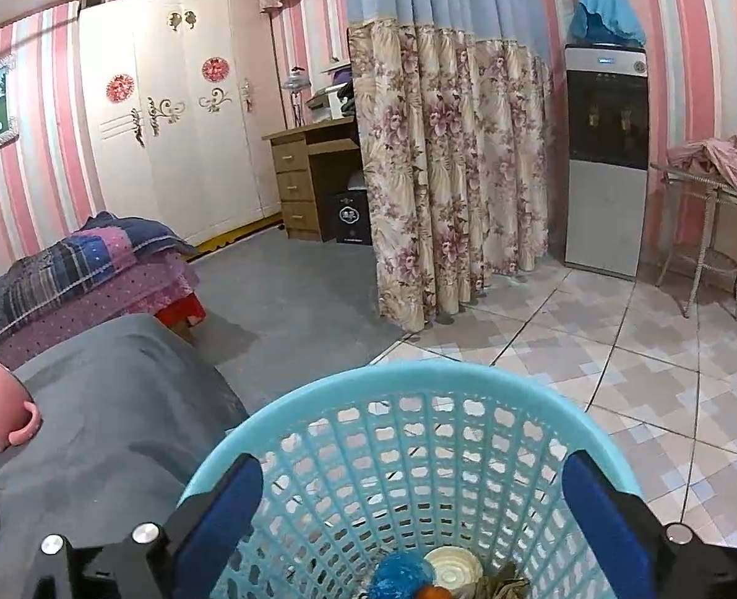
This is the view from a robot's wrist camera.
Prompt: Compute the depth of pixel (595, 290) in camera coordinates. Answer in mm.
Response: 1328 mm.

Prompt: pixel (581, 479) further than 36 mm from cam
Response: Yes.

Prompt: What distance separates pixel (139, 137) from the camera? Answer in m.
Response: 2.090 m.

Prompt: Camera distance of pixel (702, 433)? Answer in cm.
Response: 61.5 cm.

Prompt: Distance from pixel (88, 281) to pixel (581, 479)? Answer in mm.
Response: 1339 mm.

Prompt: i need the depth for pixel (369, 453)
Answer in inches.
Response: 11.0 in.

